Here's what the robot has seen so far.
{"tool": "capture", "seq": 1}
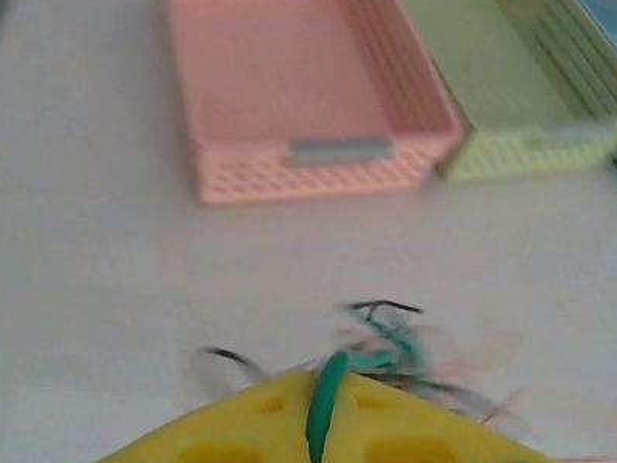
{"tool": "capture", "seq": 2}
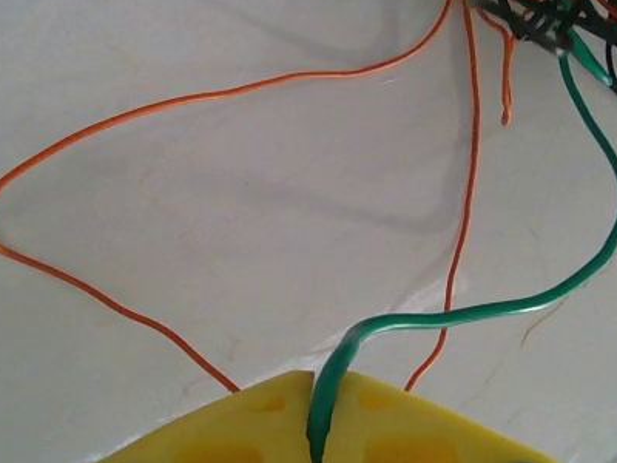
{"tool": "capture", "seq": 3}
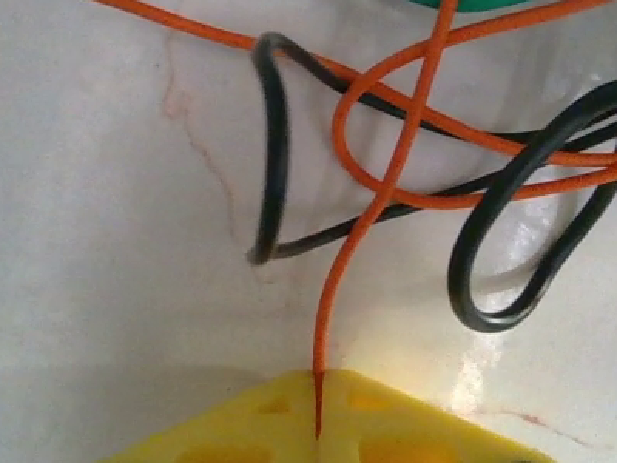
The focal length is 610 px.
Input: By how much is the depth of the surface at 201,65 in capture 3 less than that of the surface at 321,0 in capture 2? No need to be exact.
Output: 10 centimeters
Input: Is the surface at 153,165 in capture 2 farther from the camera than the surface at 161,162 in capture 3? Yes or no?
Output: Yes
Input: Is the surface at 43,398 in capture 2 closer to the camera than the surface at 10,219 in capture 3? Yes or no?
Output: No
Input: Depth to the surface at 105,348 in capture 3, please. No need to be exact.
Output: 9 centimeters
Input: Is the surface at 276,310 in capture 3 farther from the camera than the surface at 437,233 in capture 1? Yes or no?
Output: No
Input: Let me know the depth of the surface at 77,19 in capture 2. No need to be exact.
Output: 16 centimeters
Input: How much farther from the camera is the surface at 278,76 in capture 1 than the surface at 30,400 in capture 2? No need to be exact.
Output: 41 centimeters
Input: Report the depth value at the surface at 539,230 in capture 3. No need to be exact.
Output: 9 centimeters
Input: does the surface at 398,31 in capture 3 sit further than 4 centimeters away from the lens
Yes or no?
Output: Yes
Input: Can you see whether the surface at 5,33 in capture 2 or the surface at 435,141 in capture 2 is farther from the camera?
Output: The surface at 435,141 in capture 2
